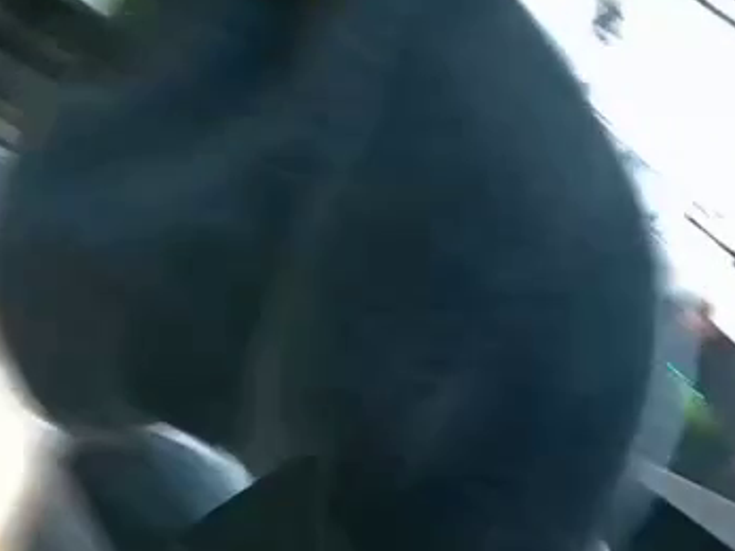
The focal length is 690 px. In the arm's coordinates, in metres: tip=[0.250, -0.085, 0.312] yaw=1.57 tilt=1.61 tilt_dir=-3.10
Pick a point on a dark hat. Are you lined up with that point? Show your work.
Dark hat: pixel (378, 344)
Spot straight below the gripper: (475, 479)
Error right in the picture ≈ -0.025 m
Error up in the picture ≈ 0.011 m
Picture right, in the arm's axes = (cos(yaw), sin(yaw)) = (cos(1.57), sin(1.57)) = (0.001, 1.000)
Picture up, in the arm's axes = (-sin(yaw), cos(yaw)) = (-1.000, 0.001)
Move = error right × picture right + error up × picture up = -0.025 × (0.001, 1.000) + 0.011 × (-1.000, 0.001) = (-0.011, -0.025) m
Goal = tip + move = (0.250, -0.085) + (-0.011, -0.025) = (0.239, -0.110) m
Distance to move = √((-0.011)² + (-0.025)²) = 0.027 m
Lined up (within 0.02 m)? 0.027 ≥ 0.02, so no
